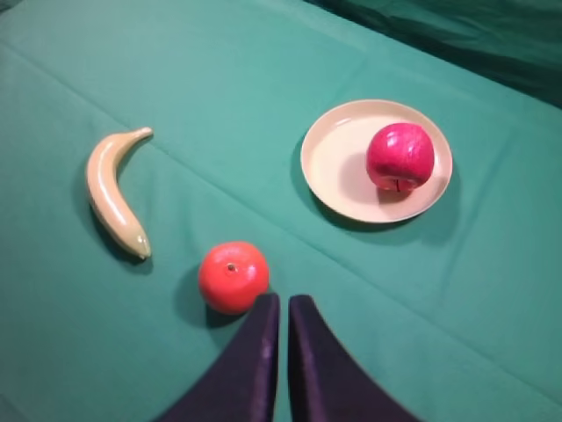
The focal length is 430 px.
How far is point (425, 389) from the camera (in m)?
0.41
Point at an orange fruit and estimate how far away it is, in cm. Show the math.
Location: (232, 276)
Edges: (206, 303), (258, 251)
Apparent size = sqrt((258 - 206)^2 + (303 - 251)^2) = 74 px
Physical size: about 7.0 cm
Depth = focal length * physical size / apparent size = 430 * 7.0 / 74 = 40.7 cm
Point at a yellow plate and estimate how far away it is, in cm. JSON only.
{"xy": [338, 167], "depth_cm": 53.3}
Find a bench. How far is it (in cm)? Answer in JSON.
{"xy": [457, 308], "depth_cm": 44.8}
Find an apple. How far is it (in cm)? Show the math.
Location: (400, 156)
Edges: (366, 157), (435, 157)
Apparent size = 435 - 366 = 69 px
Physical size: about 7.0 cm
Depth = focal length * physical size / apparent size = 430 * 7.0 / 69 = 43.6 cm
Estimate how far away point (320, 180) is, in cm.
52.5
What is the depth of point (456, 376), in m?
0.42
